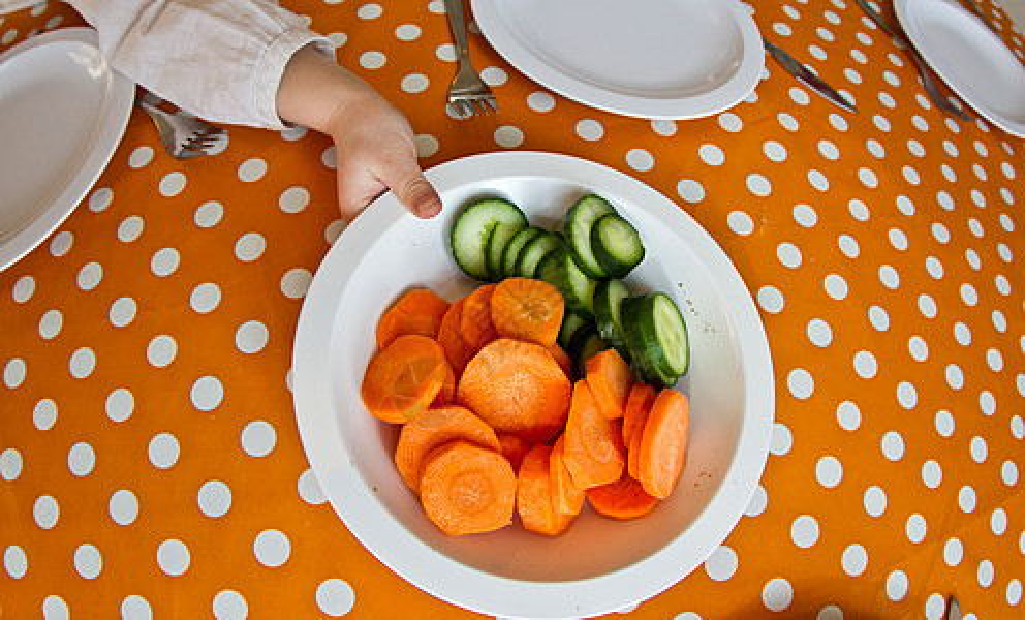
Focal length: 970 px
The segment joining the spot at column 118, row 528 and the sliced cucumber at column 656, row 337 has a length of 22 cm.
Of the fork at column 182, row 133 and the sliced cucumber at column 656, row 337, the camera is farther from the fork.
Between the sliced carrot at column 517, row 389 and the metal cutlery at column 806, row 77, the lens is nearest to the sliced carrot.
Relative to the camera, the spot at column 36, row 350 sits at a depth of 39 cm.
The picture puts the spot at column 112, row 354 at a depth of 39 cm.
The 3D distance between the fork at column 182, row 133 and the sliced carrot at column 517, row 389 comes to 20 cm.
Measured from the camera, the spot at column 691, row 468 is 38 cm away.
As the crow flies, the metal cutlery at column 806, row 77 to the spot at column 112, row 354 is 36 cm.
